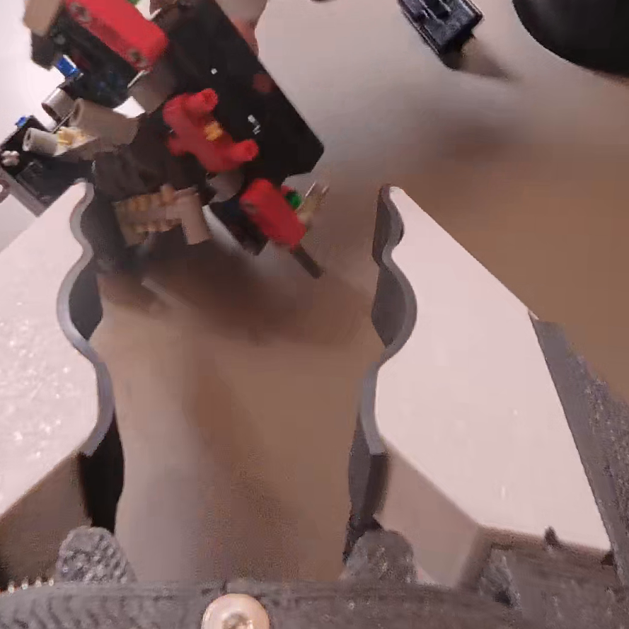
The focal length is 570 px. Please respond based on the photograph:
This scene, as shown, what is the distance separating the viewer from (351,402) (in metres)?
0.189

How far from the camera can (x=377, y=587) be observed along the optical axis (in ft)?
0.201

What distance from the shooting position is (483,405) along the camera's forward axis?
0.083 meters

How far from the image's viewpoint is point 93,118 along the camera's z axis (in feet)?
0.433

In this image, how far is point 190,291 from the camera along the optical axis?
0.199 m
